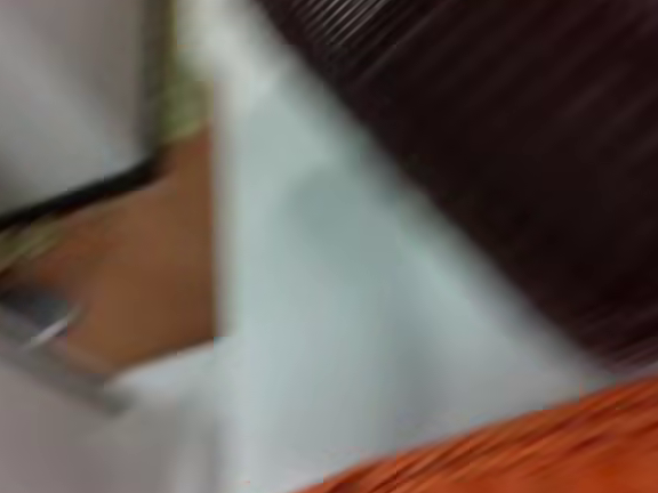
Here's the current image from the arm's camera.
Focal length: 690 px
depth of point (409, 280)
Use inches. 14.2 inches or so.
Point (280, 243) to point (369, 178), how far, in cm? roughly 6.3 centimetres
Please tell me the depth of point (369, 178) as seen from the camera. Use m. Roughly 0.394 metres from the viewpoint.
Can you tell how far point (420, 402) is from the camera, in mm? About 335 millimetres.
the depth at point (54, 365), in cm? Depth: 84.1 centimetres.
